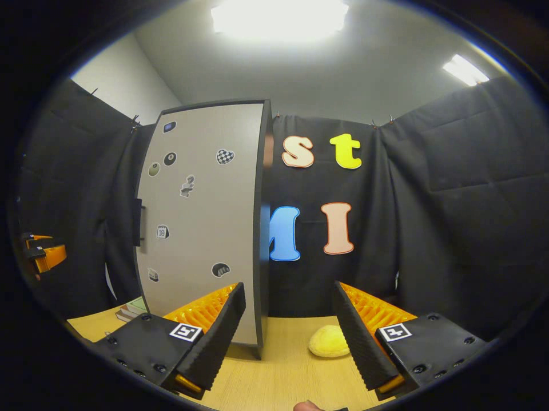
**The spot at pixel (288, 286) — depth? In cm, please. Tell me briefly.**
96.8 centimetres, roughly.

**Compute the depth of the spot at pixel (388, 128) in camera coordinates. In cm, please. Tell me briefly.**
Close to 91.9 centimetres.

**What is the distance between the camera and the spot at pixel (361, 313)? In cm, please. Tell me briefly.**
8.5 centimetres, roughly.

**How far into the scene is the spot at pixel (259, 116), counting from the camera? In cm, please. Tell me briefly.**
The spot at pixel (259, 116) sits about 46.9 centimetres away.

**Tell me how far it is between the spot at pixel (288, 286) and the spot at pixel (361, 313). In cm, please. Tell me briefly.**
Around 99.6 centimetres.

